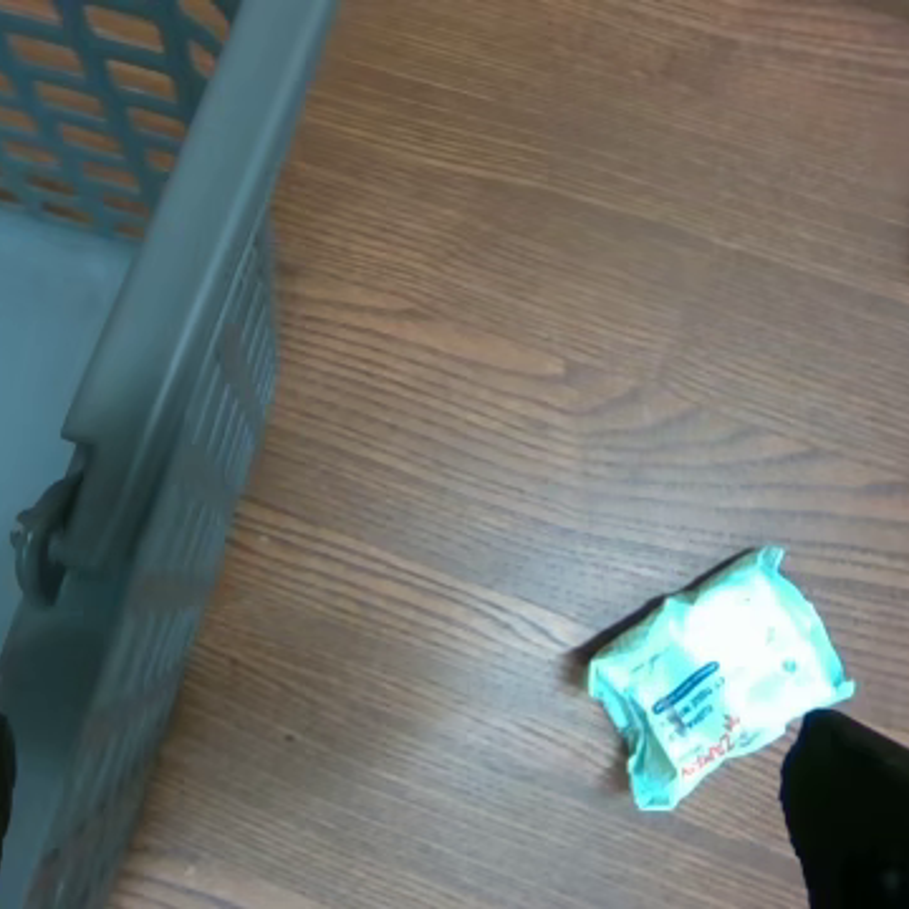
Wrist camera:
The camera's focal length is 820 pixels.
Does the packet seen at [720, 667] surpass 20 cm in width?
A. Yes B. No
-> B
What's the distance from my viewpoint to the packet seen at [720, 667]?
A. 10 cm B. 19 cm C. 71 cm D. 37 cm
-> D
